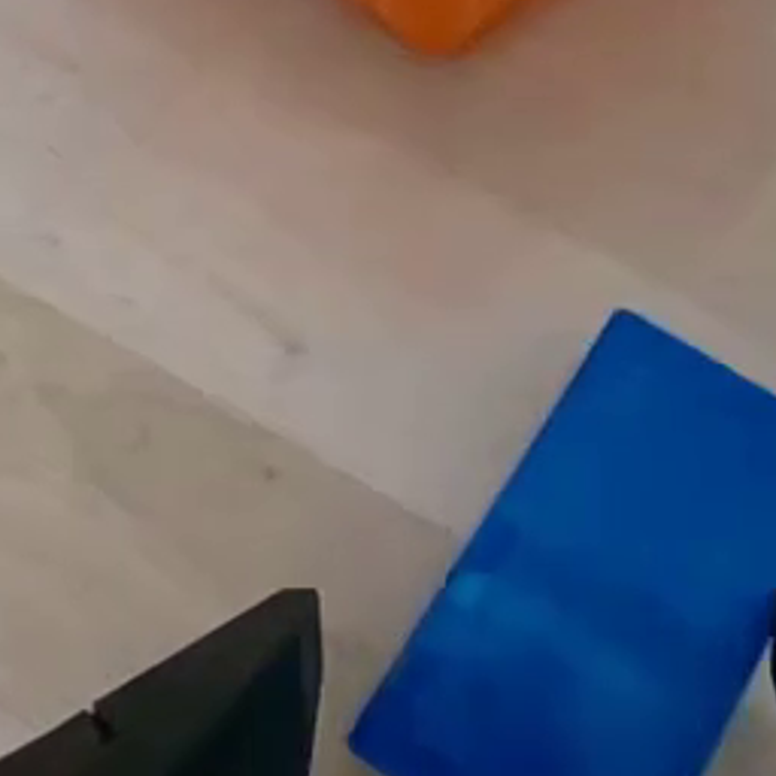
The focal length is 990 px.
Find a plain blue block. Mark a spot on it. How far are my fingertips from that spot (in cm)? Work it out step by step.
Where the fingertips would meet: at (545, 627), depth ~ 10.9 cm
Plain blue block: at (628, 604), depth ~ 11.0 cm
Ahead = object depth - fingertip depth = 11.0 - 10.9 = 0.1 cm
Right of the fingertips ~ 0.9 cm
Down from the fingertips ~ -0.2 cm
Distance = sqrt(ahead**2 + right**2 + down**2) = sqrt(0.1**2 + 0.9**2 + (-0.2)**2) = 0.9 cm
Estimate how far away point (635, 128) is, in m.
0.152
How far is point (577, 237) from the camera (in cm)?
14.6
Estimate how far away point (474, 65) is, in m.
0.155
